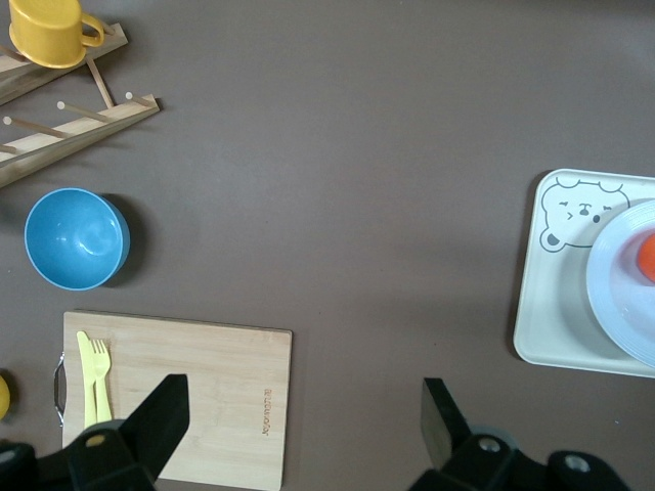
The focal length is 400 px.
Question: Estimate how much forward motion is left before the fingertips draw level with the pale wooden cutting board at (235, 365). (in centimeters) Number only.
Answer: 38.6

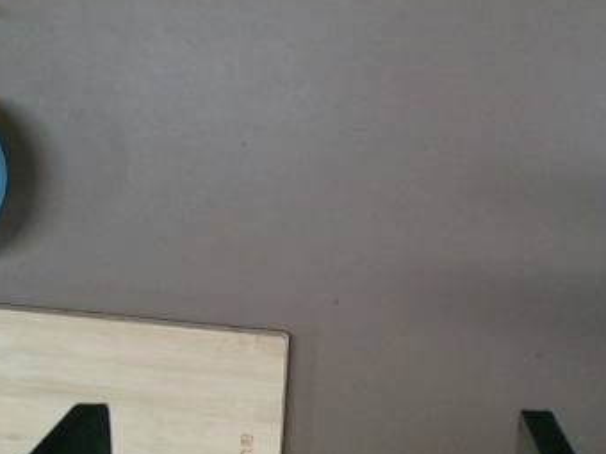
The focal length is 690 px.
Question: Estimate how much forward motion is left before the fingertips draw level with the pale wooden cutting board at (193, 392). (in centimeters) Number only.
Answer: 38.5

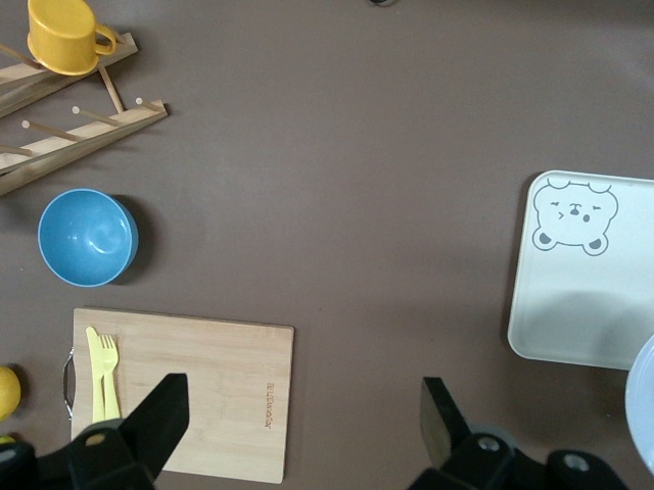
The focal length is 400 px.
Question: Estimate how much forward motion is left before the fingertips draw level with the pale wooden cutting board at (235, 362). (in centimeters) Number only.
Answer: 40.4

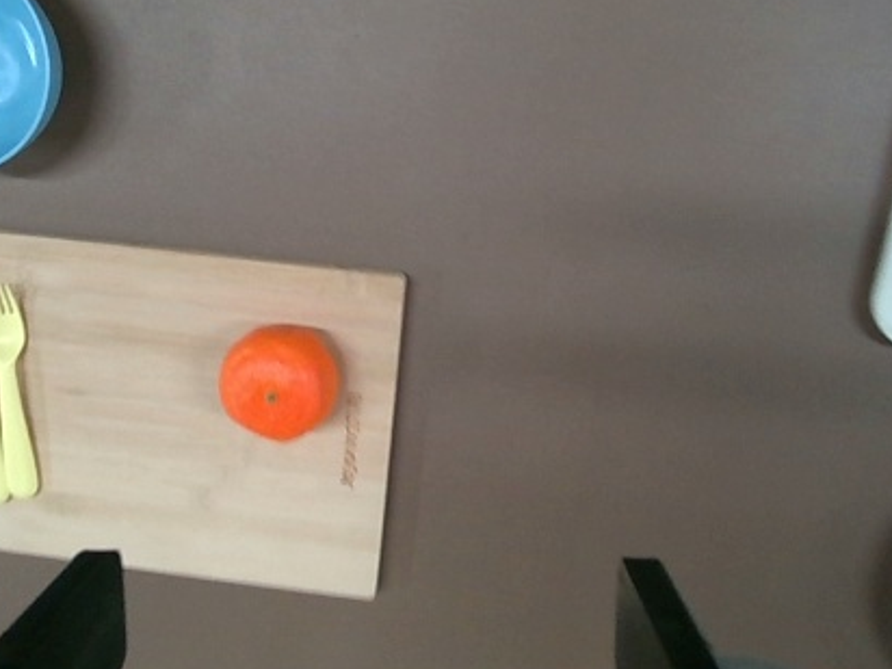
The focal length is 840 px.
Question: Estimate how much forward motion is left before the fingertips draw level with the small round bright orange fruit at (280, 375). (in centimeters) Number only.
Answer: 35.4

